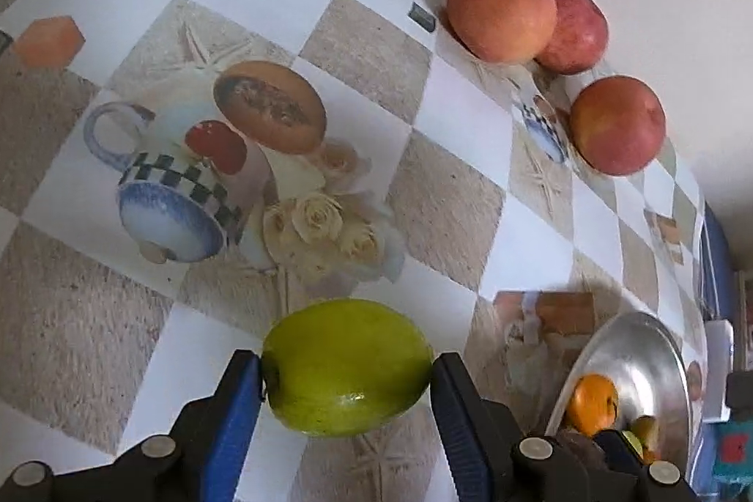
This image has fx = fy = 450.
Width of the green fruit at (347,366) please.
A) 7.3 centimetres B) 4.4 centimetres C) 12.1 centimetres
B
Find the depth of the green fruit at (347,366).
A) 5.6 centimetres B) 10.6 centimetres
B
